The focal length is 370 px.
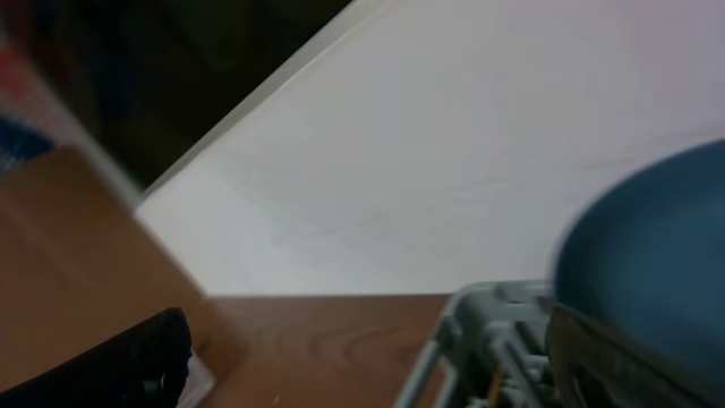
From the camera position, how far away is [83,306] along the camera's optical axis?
3.282ft

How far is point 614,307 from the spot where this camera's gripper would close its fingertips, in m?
0.23

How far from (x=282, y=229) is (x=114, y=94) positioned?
0.89m

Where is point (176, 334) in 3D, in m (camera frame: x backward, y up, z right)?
(-0.094, -0.034, -0.047)

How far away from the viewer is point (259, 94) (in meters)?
0.51

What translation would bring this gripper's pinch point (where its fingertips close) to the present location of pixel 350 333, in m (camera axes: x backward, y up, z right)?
(-0.480, -0.171, -0.013)

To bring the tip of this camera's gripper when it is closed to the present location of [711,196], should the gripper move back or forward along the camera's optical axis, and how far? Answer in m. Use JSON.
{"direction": "forward", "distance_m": 0.142}

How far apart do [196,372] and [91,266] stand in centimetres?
61.1

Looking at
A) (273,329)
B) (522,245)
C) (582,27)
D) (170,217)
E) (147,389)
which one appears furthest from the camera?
(170,217)

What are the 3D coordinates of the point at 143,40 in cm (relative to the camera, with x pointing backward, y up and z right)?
(-125.6, 55.9, -74.5)

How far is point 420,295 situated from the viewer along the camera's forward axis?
0.55 metres

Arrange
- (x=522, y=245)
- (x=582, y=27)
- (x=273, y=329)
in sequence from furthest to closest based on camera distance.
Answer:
(x=273, y=329)
(x=522, y=245)
(x=582, y=27)

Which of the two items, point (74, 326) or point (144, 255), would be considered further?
point (144, 255)

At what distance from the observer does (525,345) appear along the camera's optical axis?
33.7 centimetres

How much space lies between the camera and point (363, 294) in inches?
25.54

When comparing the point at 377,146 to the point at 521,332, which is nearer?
the point at 521,332

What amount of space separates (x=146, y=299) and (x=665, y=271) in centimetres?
122.8

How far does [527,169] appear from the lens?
34.5 centimetres

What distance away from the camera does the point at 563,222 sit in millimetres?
356

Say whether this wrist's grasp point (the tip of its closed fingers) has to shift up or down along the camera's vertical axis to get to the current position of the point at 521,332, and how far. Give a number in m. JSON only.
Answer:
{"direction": "down", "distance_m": 0.085}

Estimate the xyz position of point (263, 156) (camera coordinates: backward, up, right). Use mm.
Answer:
(-569, 70, -148)

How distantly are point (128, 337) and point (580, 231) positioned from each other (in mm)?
271

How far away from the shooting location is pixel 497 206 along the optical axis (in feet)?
1.27

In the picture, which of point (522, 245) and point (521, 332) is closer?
point (521, 332)

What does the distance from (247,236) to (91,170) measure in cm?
67.1

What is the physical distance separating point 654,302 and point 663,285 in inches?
0.50

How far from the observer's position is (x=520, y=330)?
13.16 inches
